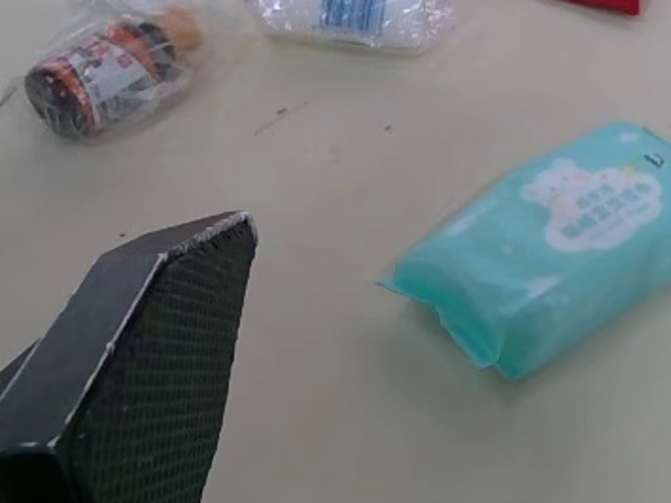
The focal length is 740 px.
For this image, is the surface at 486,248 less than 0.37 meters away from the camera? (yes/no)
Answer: yes
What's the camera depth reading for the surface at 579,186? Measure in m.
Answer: about 0.207 meters
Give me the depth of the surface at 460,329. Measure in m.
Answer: about 0.190 meters
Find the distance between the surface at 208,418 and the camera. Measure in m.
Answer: about 0.086 meters
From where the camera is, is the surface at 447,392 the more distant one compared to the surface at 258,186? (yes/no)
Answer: no
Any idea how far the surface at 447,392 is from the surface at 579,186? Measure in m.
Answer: about 0.072 meters
